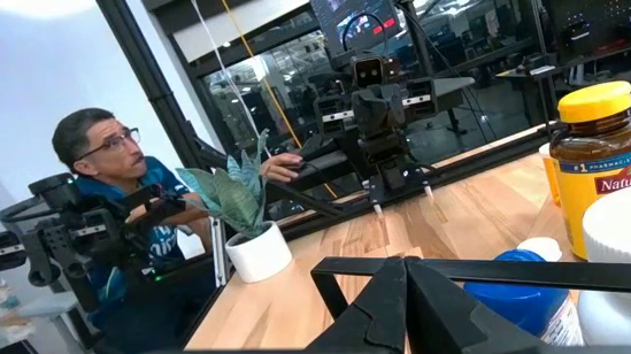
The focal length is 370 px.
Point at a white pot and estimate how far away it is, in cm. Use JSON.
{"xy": [259, 256], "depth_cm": 62.5}
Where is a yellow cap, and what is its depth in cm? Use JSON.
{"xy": [603, 99], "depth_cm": 24.8}
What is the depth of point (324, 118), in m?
0.56
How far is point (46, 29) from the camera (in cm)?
263.6
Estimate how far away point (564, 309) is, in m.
0.18
